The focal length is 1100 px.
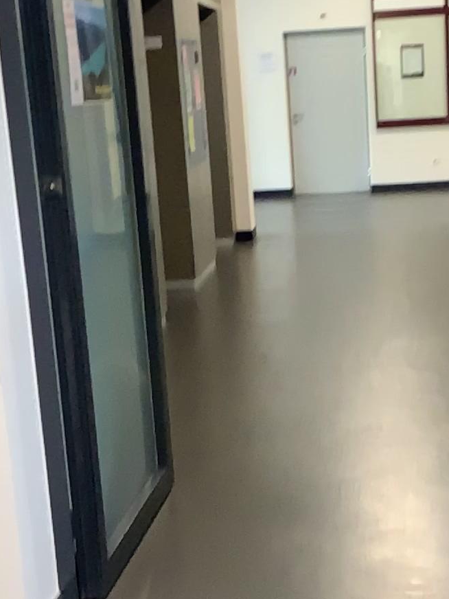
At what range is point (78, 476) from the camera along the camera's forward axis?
3.10 metres

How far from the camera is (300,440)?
14.6ft

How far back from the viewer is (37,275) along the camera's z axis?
292 centimetres

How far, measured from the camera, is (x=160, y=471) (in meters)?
4.07

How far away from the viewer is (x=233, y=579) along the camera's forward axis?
3.27 m

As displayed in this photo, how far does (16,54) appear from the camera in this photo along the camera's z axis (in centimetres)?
284

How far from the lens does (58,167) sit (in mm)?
2948

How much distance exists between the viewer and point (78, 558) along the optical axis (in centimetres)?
315
